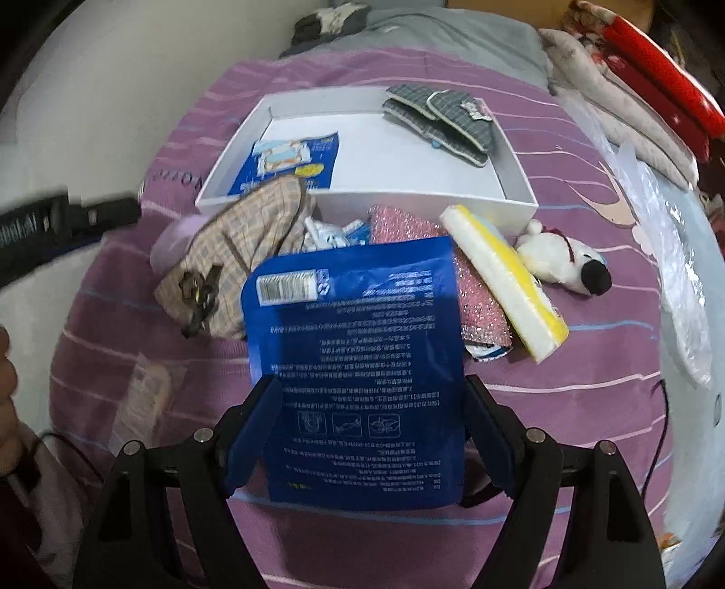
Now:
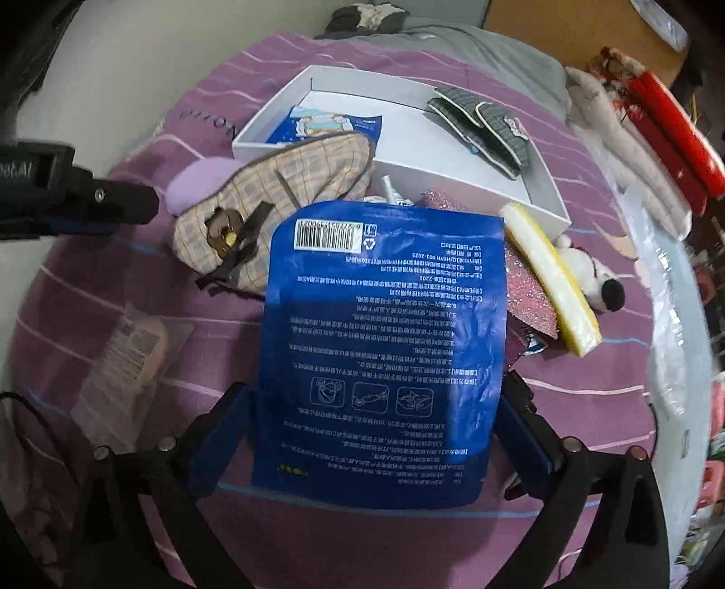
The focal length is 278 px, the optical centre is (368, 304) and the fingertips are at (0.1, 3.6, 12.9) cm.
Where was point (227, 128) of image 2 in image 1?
[195, 183]
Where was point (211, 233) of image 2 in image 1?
[185, 294]
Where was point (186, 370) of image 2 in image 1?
[187, 404]
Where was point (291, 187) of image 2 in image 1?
[235, 244]
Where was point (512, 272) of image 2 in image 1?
[465, 287]
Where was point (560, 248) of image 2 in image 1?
[531, 236]
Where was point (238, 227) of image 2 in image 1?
[201, 287]
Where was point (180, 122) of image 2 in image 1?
[153, 185]
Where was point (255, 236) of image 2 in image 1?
[215, 292]
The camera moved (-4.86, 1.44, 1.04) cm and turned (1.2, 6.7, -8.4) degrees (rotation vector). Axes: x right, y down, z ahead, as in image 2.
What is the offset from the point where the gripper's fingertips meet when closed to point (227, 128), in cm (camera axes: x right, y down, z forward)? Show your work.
In image 1: (195, 183)
Lens distortion: too large to triangulate
Depth by eye ≈ 17.7 cm
Right of the camera ≈ -11.8 cm
Down from the camera ≈ -14.8 cm
From the fingertips = (right, down, depth) - fingertips = (-11.8, -14.8, 17.7) - (0.1, 3.6, 12.9) = (-11.9, -18.4, 4.8) cm
Would the fingertips close on that exact spot? no
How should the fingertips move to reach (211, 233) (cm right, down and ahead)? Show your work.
In image 1: (185, 294)
Lens distortion: too large to triangulate
Depth by eye ≈ 12.2 cm
Right of the camera ≈ -8.0 cm
Down from the camera ≈ -3.6 cm
From the fingertips = (right, down, depth) - fingertips = (-8.0, -3.6, 12.2) - (0.1, 3.6, 12.9) = (-8.1, -7.2, -0.7) cm
Would the fingertips close on that exact spot? no
